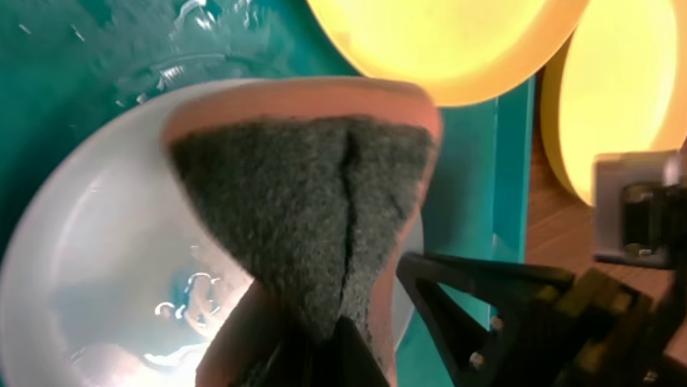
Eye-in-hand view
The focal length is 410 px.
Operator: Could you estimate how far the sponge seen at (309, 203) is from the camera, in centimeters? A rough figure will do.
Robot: 10
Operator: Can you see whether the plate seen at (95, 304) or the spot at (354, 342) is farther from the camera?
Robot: plate seen at (95, 304)
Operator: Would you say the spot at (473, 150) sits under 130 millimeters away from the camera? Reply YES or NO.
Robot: NO
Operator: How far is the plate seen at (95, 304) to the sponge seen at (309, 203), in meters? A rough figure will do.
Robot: 0.12
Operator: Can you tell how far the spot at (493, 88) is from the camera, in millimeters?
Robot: 222
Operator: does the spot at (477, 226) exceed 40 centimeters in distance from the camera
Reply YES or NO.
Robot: NO
